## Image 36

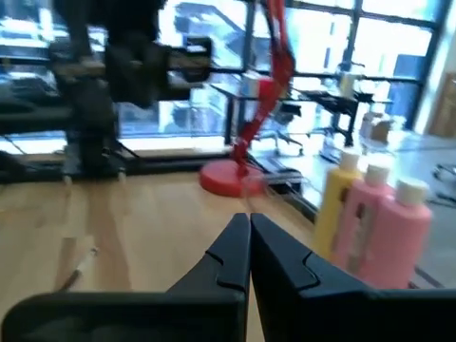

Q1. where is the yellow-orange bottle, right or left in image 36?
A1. right

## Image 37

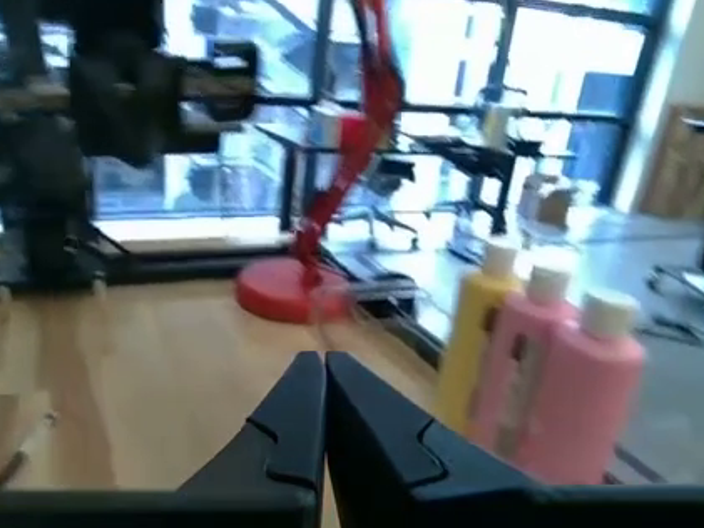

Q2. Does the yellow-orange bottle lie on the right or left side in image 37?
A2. right

